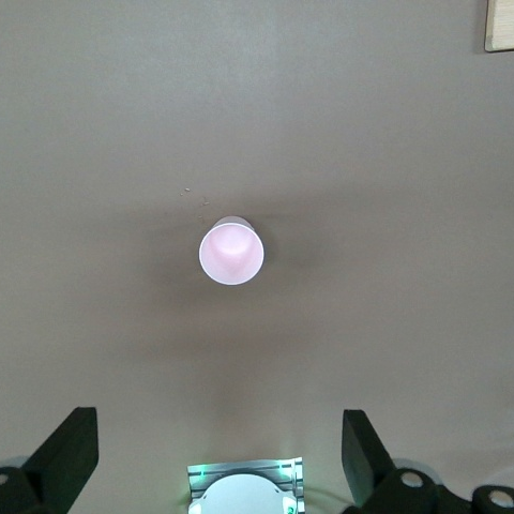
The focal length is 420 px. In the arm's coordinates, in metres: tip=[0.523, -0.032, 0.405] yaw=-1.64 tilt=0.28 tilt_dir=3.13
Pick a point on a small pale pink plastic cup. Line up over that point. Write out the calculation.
Small pale pink plastic cup: pixel (231, 248)
Where the gripper would land: (234, 197)
Offset right in the picture ≈ -0.005 m
Offset up in the picture ≈ -0.059 m
Picture right, in the arm's axes = (cos(yaw), sin(yaw)) = (cos(-1.64), sin(-1.64)) = (-0.069, -0.998)
Picture up, in the arm's axes = (-sin(yaw), cos(yaw)) = (0.998, -0.069)
Move = offset right × picture right + offset up × picture up = -0.005 × (-0.069, -0.998) + (-0.059) × (0.998, -0.069) = (-0.059, 0.009) m
New position = tip + move = (0.523, -0.032) + (-0.059, 0.009) = (0.464, -0.023) m
Distance to move = √((-0.059)² + 0.009²) = 0.060 m
Lined up already (within 0.02 m)? 0.060 ≥ 0.02, so no
